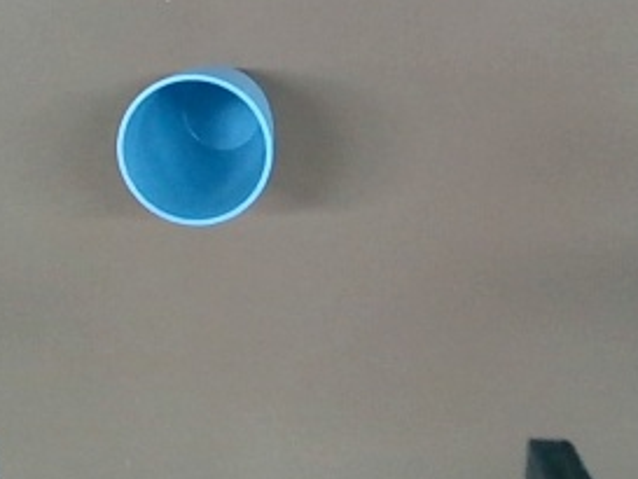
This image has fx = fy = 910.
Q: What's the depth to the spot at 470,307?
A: ~59.3 cm
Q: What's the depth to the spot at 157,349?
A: ~61.1 cm
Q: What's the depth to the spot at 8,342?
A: ~61.3 cm
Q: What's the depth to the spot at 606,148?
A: ~55.5 cm
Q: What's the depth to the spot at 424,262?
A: ~58.4 cm
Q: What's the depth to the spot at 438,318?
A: ~59.7 cm
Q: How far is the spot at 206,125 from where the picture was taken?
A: ~54.3 cm
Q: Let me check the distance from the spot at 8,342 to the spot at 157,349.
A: ~10.0 cm
